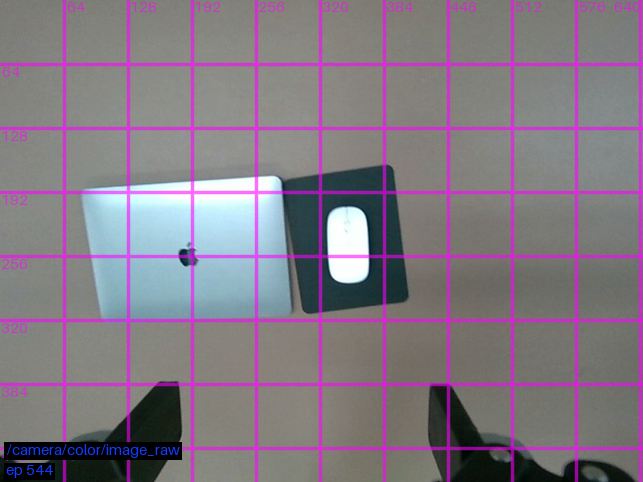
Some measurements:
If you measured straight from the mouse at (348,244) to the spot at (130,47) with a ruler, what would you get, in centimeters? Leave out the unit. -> 42.6
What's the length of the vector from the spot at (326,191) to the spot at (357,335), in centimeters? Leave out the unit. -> 22.7
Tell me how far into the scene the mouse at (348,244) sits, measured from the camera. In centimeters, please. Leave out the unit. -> 61.6
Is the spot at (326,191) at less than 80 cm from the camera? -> yes
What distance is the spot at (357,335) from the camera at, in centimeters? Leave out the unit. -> 65.7
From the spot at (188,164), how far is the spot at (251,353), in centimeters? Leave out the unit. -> 30.9
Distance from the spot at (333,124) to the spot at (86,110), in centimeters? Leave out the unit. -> 36.7
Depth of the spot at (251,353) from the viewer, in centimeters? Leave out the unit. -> 67.3
